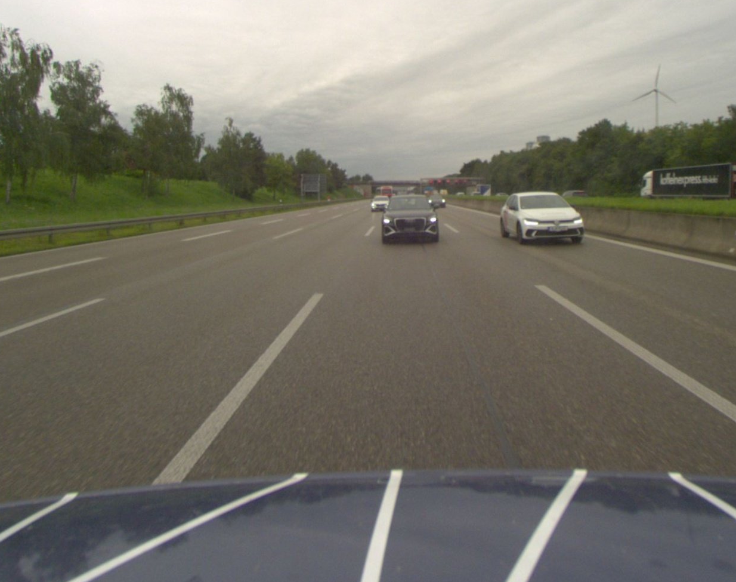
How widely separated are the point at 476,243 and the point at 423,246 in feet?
5.55

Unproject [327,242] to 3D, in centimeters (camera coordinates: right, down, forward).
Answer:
(-141, -179, 1920)

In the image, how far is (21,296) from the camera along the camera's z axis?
34.7 ft

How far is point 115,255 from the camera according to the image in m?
17.5

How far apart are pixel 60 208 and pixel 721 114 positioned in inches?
2880

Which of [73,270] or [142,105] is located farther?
[142,105]

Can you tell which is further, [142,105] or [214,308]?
[142,105]

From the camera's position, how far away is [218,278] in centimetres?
1181

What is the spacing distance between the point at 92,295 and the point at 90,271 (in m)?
3.99

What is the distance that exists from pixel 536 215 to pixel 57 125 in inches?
1308

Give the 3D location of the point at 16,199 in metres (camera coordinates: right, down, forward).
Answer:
(-23.40, -6.34, 37.17)

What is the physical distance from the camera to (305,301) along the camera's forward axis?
29.4ft

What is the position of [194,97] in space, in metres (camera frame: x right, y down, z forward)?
(-19.90, -22.35, 60.78)

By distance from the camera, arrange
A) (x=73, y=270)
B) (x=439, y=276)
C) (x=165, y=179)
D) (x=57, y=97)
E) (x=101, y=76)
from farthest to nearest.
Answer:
(x=165, y=179) > (x=101, y=76) > (x=57, y=97) > (x=73, y=270) > (x=439, y=276)

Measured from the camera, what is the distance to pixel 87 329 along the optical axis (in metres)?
7.71

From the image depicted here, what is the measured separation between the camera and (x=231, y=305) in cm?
889

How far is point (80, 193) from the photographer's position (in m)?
44.9

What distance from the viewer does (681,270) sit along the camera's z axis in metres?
10.1

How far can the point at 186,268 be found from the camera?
1354 centimetres

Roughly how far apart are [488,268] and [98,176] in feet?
139

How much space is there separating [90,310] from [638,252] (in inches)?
459

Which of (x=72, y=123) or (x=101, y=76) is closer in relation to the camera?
(x=72, y=123)

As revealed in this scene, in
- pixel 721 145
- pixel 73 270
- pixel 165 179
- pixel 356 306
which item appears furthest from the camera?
pixel 721 145
